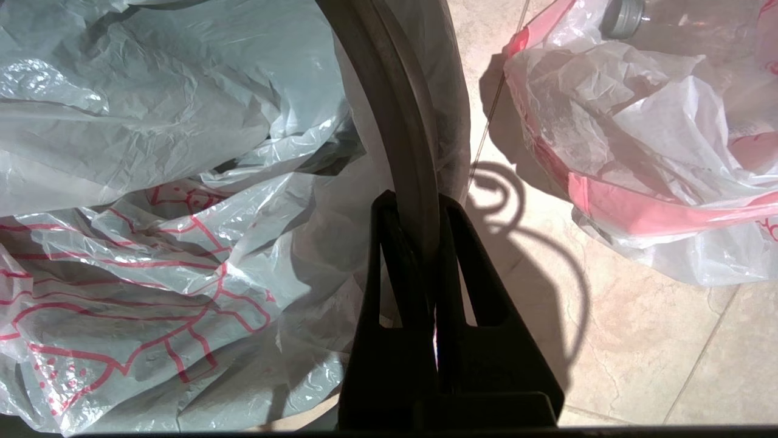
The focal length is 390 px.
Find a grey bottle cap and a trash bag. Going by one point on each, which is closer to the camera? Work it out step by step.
Grey bottle cap: pixel (622, 31), depth ≈ 27.8 cm
Trash bag: pixel (652, 126), depth ≈ 14.3 cm
Compare the depths: 14.3 < 27.8
Answer: trash bag
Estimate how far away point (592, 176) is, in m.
0.180
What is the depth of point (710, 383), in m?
0.425
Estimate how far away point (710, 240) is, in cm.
21.2
